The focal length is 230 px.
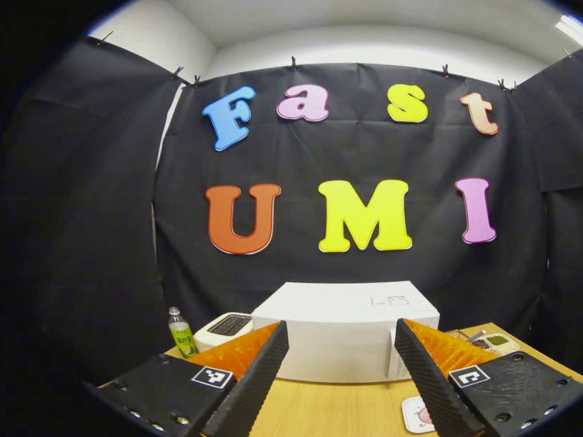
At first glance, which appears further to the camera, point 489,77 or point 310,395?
point 489,77

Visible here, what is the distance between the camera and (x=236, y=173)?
35.49 inches

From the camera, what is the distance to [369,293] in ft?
1.801

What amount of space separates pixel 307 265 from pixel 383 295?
1.103ft

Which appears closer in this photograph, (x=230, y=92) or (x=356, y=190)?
(x=356, y=190)

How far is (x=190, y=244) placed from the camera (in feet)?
2.948

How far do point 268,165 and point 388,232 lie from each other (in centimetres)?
54.5

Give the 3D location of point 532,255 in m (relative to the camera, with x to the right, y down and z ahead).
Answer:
(1.031, 0.189, 0.560)

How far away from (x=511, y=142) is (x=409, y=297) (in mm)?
976

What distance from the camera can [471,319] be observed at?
62.1 cm

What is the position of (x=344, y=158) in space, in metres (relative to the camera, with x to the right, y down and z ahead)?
(0.194, -0.263, 0.834)

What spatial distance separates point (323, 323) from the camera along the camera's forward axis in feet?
1.325

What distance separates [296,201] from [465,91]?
1.055 metres

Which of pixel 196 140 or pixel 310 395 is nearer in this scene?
pixel 310 395

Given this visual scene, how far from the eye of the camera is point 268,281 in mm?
829

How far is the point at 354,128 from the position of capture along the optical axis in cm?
83.5

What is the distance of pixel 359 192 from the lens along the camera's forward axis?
81.1 cm
